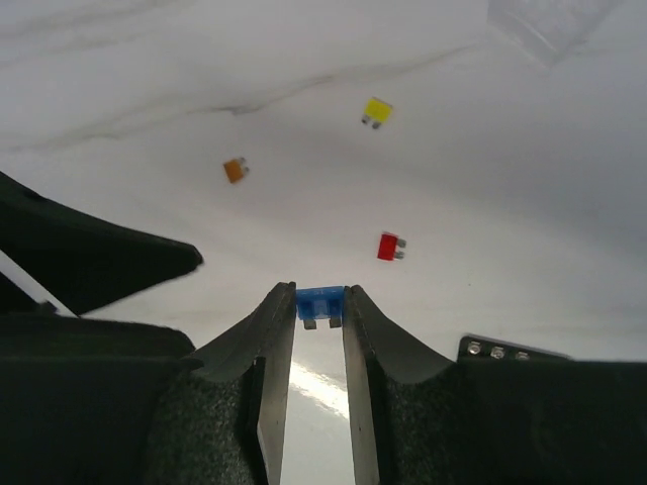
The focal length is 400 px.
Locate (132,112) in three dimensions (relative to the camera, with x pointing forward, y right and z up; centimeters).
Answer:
(38.6, -19.0, 13.0)

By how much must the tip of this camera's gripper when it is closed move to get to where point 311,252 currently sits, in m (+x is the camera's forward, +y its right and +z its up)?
(0.171, -0.006, 0.012)

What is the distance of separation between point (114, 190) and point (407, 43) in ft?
0.994

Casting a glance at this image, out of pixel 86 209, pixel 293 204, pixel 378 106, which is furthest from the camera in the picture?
pixel 86 209

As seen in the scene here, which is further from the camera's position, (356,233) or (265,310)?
(356,233)

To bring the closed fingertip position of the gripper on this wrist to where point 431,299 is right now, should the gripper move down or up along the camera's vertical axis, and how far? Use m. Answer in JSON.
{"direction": "down", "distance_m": 0.022}

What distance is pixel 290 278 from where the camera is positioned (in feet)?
1.066

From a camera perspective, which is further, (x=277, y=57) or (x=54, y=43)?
(x=54, y=43)

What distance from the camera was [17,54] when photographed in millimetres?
445

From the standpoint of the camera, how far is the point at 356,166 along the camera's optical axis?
12.22 inches

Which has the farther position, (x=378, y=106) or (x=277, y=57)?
(x=277, y=57)

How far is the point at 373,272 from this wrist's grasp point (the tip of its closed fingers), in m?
0.160

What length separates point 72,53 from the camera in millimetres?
417

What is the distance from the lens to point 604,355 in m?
0.254

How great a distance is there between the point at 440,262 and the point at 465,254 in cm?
1.8

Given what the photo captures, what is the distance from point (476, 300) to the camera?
0.279 metres

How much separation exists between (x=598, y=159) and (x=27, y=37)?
1.875ft

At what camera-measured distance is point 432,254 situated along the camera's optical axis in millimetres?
290

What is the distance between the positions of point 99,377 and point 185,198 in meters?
0.350

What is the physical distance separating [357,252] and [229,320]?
127mm

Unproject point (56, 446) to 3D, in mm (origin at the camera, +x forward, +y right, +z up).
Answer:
(29, -20, -15)

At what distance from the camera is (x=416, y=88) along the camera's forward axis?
298 mm

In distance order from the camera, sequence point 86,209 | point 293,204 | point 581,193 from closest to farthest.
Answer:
point 581,193 < point 293,204 < point 86,209

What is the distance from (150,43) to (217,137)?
0.422 feet

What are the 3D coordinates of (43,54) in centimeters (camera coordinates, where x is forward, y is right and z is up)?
(43.1, -31.0, 21.0)

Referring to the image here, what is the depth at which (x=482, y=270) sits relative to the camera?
0.279 meters

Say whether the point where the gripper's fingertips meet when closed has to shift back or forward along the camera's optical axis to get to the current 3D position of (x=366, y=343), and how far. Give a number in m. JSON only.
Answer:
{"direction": "back", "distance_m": 0.060}
